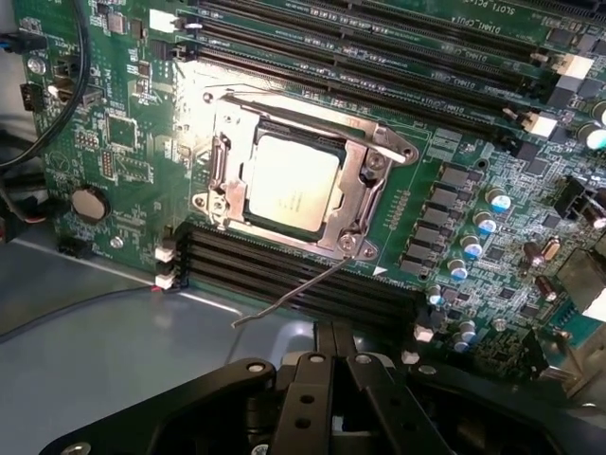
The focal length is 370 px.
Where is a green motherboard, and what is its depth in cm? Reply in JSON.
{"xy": [485, 87], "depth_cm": 14.5}
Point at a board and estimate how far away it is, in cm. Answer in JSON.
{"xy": [139, 144], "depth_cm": 19.3}
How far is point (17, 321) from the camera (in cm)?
19.3
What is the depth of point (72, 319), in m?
0.201
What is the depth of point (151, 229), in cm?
22.1
